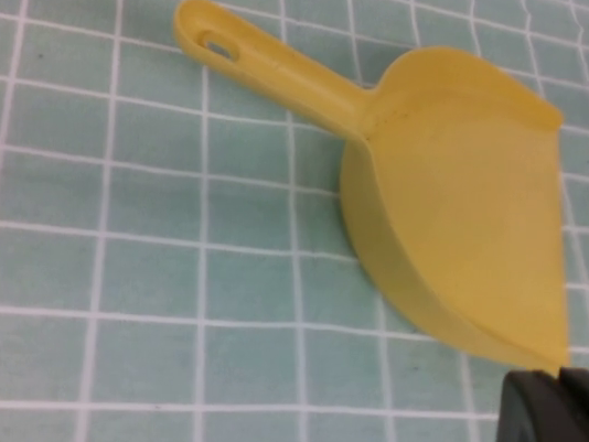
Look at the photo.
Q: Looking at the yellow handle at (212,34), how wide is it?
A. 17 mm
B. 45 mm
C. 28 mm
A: C
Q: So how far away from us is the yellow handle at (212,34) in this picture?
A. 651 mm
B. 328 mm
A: B
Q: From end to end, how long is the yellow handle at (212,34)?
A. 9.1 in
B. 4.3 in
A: B
